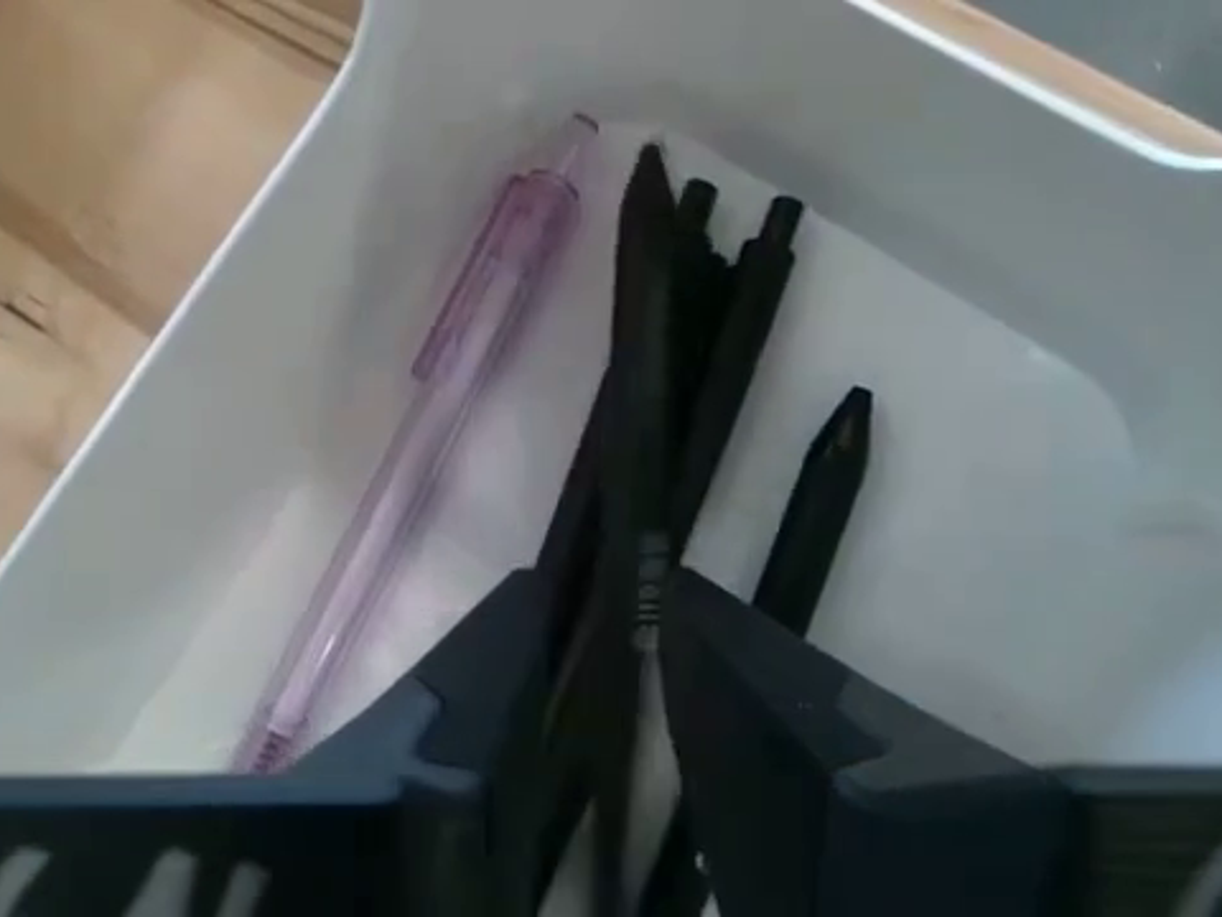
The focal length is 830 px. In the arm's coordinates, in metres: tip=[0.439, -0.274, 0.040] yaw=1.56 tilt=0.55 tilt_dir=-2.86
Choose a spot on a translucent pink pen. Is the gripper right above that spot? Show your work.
Translucent pink pen: pixel (525, 230)
Where the gripper would land: (623, 599)
Offset right in the image ≈ -0.017 m
Offset up in the image ≈ 0.065 m
Image right, in the arm's axes = (cos(yaw), sin(yaw)) = (cos(1.56), sin(1.56)) = (0.011, 1.000)
Image up, in the arm's axes = (-sin(yaw), cos(yaw)) = (-1.000, 0.011)
Move = offset right × image right + offset up × image up = -0.017 × (0.011, 1.000) + 0.065 × (-1.000, 0.011) = (-0.065, -0.016) m
Goal = tip + move = (0.439, -0.274) + (-0.065, -0.016) = (0.374, -0.290) m
Length of the move = √((-0.065)² + (-0.016)²) = 0.067 m
Lined up (within 0.02 m)? 0.067 ≥ 0.02, so no
